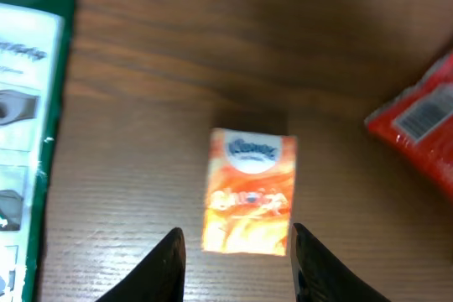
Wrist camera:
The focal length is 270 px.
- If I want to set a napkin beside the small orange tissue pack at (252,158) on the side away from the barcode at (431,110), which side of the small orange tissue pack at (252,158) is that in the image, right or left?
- Left.
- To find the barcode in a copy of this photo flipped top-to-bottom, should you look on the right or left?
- Right.
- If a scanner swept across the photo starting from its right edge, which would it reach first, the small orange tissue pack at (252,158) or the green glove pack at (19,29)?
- The small orange tissue pack.
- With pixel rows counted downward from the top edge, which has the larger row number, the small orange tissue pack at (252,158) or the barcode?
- The small orange tissue pack.
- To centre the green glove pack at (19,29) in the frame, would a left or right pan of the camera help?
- Left.
